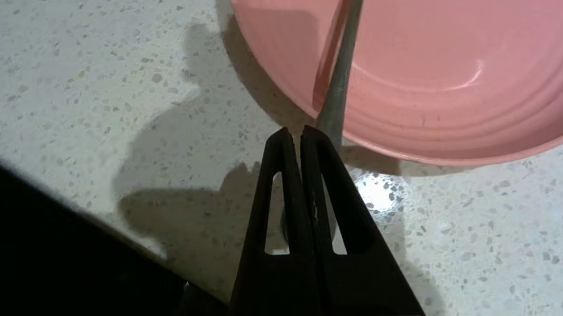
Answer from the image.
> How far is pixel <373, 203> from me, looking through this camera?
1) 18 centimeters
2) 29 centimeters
1
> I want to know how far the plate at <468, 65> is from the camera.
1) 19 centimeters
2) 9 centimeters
1
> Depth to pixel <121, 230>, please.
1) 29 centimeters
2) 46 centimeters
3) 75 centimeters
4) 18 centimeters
4
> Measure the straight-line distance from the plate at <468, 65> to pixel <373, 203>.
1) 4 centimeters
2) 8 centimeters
2
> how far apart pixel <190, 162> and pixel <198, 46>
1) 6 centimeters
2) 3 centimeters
1
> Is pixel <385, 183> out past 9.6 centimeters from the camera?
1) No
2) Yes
2
